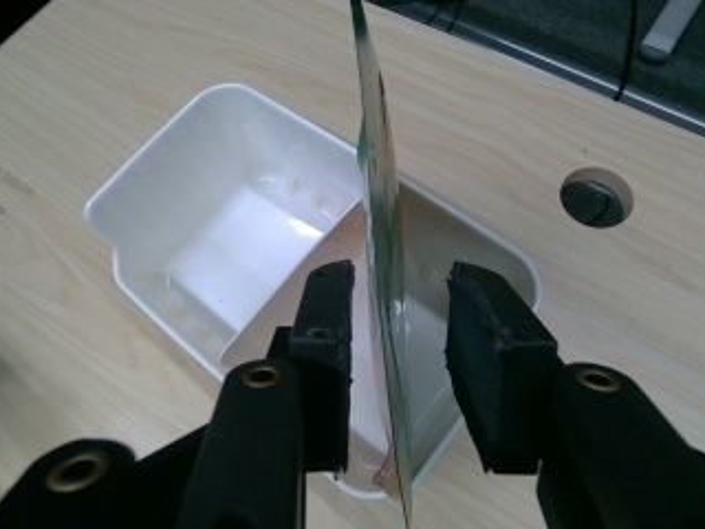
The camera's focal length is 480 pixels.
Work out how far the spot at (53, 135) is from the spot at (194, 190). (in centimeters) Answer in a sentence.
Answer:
The 3D distance between the spot at (53, 135) and the spot at (194, 190) comes to 18.7 cm.
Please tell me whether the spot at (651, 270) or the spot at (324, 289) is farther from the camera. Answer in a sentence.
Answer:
Checking the spot at (651, 270) against the spot at (324, 289), the farther from the camera turns out to be the spot at (651, 270).
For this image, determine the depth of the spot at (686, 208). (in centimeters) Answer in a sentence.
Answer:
In camera coordinates, the spot at (686, 208) has a depth of 32.7 cm.
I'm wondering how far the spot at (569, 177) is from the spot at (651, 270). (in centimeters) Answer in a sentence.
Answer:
The spot at (651, 270) and the spot at (569, 177) sit about 8.5 cm from each other.
